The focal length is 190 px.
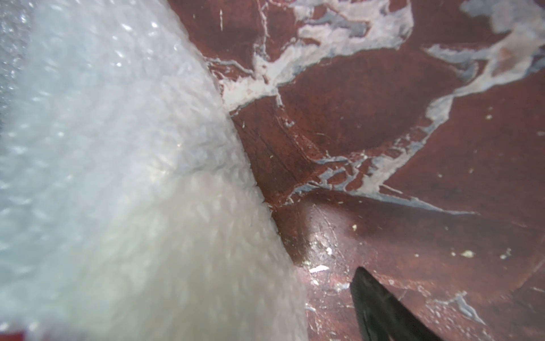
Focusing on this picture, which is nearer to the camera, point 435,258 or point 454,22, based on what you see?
point 454,22

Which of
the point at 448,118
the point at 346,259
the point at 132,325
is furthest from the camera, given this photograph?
the point at 346,259

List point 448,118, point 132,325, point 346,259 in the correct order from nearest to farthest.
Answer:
point 132,325 → point 448,118 → point 346,259

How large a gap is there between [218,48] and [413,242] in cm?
14.4

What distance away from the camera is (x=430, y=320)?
11.5cm

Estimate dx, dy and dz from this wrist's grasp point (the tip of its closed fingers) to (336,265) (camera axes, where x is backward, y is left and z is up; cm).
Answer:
(-2.4, -4.2, -0.6)

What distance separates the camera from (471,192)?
0.305 ft

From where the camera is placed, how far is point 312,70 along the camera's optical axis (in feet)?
0.310

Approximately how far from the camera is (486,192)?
0.092 meters

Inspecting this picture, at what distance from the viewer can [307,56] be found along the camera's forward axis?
94mm

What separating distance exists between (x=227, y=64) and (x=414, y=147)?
10.3 cm

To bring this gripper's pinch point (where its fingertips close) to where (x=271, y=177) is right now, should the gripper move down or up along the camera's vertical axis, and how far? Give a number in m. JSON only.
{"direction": "up", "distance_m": 0.045}

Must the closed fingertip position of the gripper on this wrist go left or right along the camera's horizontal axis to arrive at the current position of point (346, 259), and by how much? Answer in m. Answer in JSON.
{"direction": "right", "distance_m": 0.048}

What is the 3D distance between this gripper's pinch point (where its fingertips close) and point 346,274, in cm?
5.6

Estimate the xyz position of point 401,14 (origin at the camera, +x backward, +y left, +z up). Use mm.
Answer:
(-81, -57, 61)

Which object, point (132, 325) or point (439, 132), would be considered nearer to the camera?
point (132, 325)

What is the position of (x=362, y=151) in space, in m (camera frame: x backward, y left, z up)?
(-0.099, -0.049, 0.008)

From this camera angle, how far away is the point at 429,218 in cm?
10.0

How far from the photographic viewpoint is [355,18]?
85 mm

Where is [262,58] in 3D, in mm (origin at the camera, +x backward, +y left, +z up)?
(-98, 2, 52)

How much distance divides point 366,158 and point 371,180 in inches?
0.48

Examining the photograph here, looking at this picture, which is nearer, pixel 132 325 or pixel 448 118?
pixel 132 325

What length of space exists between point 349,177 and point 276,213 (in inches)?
1.84

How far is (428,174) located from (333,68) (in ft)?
0.223

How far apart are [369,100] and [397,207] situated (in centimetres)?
5.5

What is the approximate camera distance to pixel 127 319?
0.067m

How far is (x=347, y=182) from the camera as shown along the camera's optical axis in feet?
0.344
